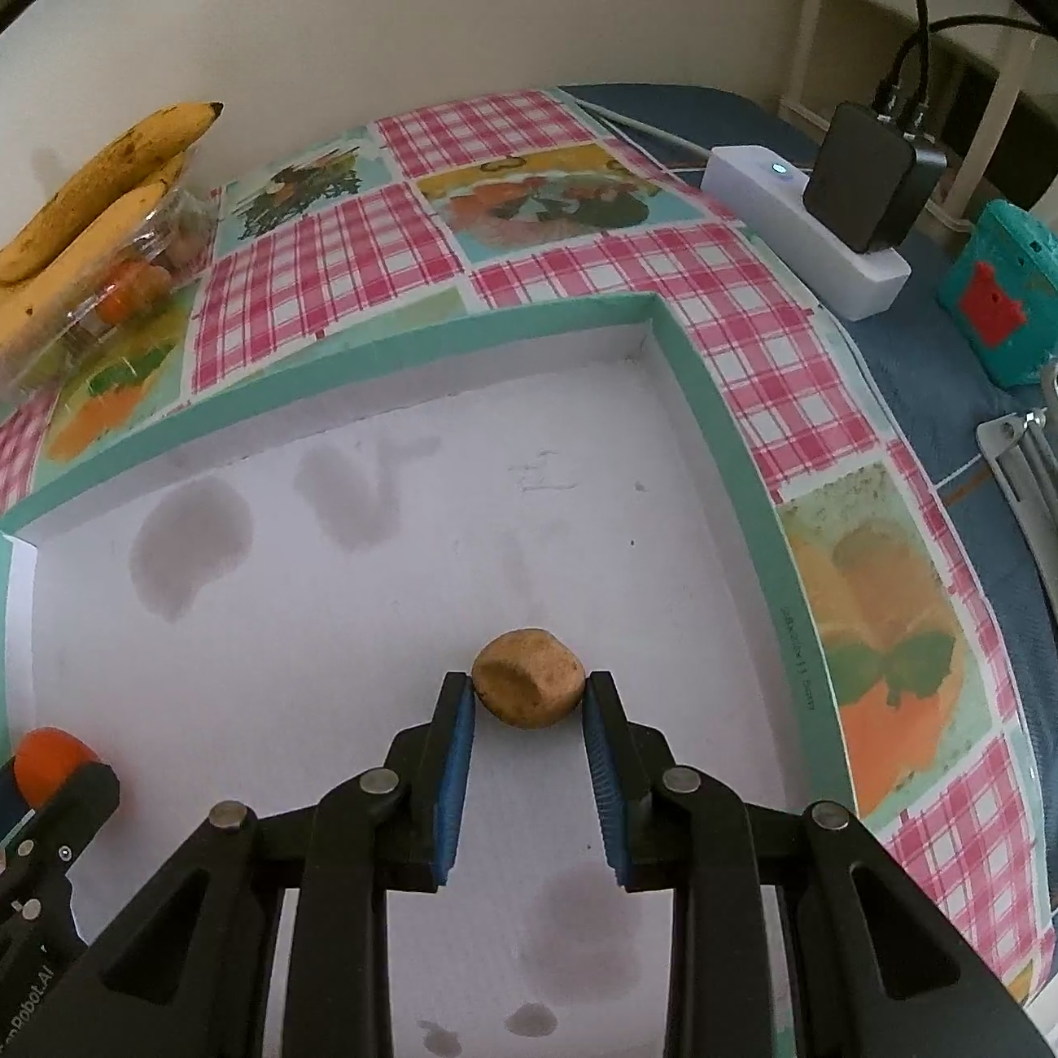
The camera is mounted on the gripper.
the small tan-brown fruit real width:
2.5 cm
the tray observed depth:
13.7 cm
foreground pick, the small tan-brown fruit vs the white power strip:
the small tan-brown fruit
